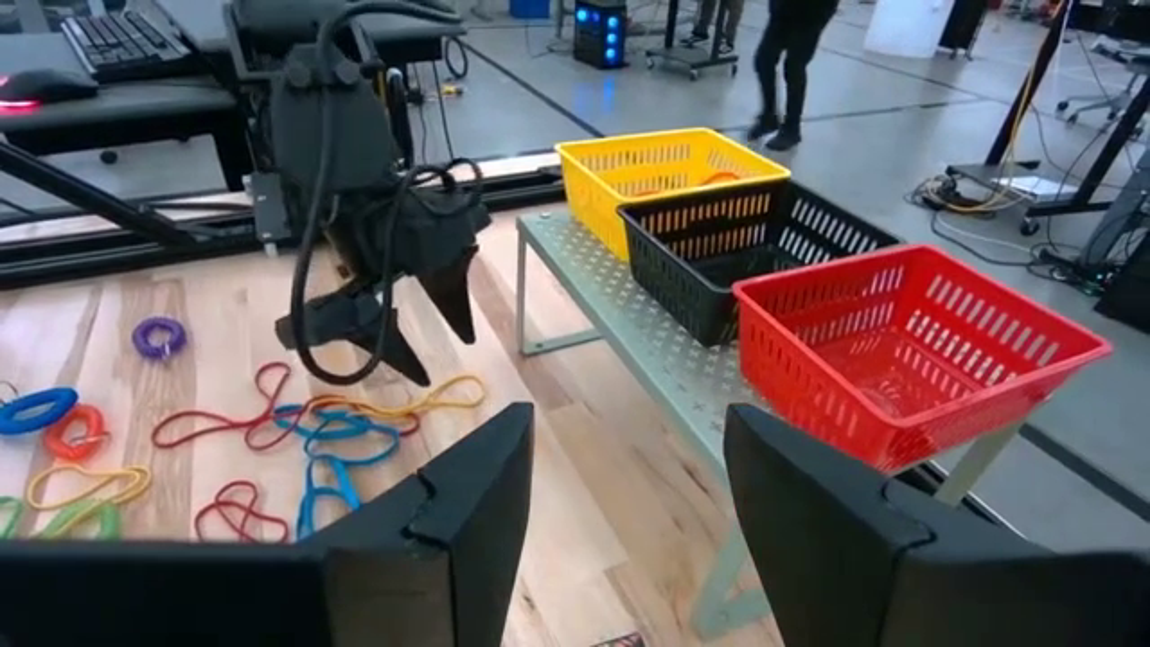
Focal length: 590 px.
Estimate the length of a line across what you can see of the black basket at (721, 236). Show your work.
Actual size ≈ 16.7 cm
Edges: (637, 281), (890, 235)
Apparent size = √((890 − 637)² + (281 − 235)²) = 257 px
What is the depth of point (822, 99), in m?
4.503
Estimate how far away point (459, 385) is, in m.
0.519
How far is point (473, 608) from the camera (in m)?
0.069
